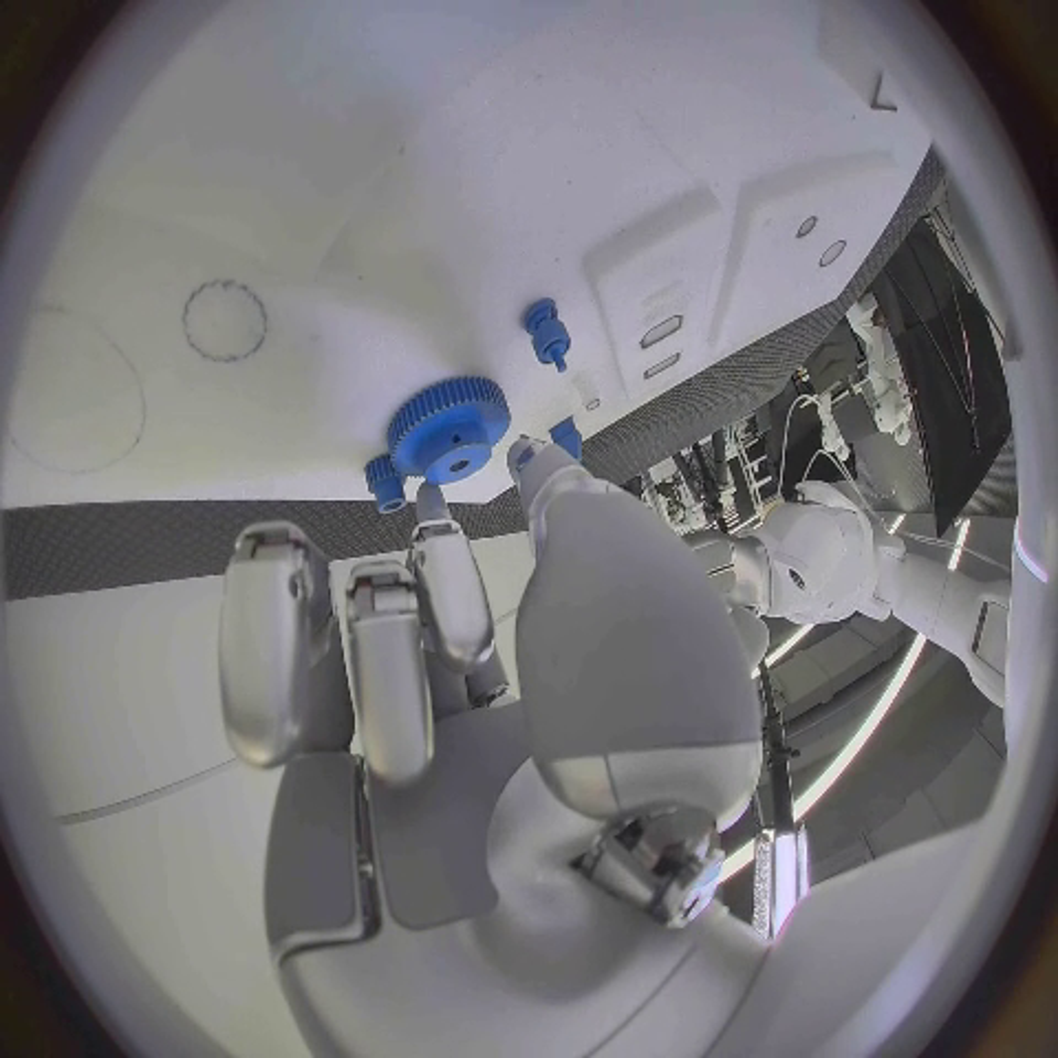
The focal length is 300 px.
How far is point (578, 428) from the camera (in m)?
0.23
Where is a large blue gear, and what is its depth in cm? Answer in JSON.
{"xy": [446, 430], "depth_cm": 12.4}
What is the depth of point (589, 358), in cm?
14.2
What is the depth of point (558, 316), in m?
0.11
